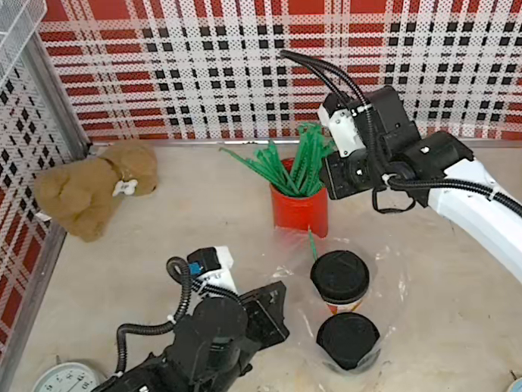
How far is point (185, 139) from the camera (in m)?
1.279
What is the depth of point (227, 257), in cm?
69.5
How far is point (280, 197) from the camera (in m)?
0.980
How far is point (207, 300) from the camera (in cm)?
58.1
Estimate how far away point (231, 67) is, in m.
1.134
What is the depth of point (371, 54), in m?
1.115
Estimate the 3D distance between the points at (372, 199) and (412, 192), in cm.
14.0
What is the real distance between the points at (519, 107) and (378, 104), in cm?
66.6
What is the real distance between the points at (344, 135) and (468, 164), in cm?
21.7
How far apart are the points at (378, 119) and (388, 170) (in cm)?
6.6
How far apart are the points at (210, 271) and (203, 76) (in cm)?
60.3
